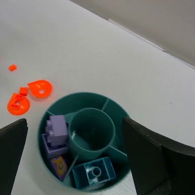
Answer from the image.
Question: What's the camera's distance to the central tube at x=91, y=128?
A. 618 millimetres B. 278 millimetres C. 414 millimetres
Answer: B

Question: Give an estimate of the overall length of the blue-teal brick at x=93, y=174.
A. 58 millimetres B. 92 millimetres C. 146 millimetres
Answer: A

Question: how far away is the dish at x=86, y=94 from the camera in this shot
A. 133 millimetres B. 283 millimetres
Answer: B

